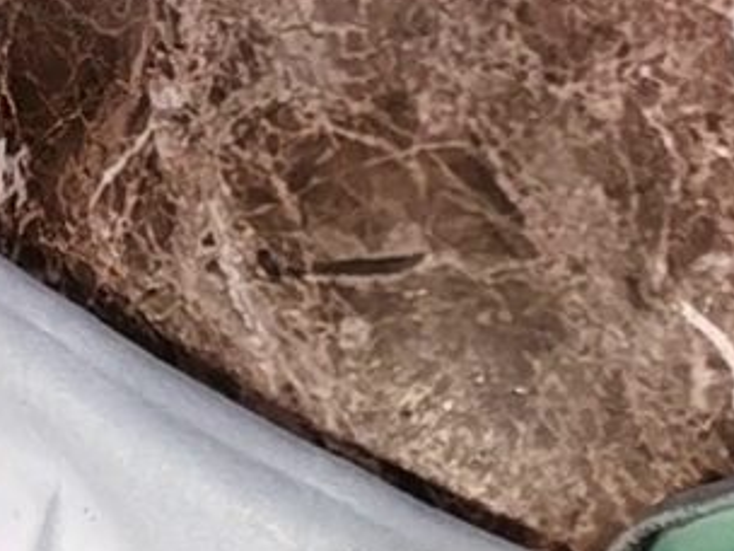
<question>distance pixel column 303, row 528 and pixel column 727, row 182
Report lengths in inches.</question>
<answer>2.8in</answer>
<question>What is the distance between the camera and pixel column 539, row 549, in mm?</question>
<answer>99mm</answer>
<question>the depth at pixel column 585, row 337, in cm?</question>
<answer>9.8cm</answer>
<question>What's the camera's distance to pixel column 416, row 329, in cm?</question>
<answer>10.8cm</answer>
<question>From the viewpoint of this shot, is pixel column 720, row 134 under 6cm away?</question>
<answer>nope</answer>
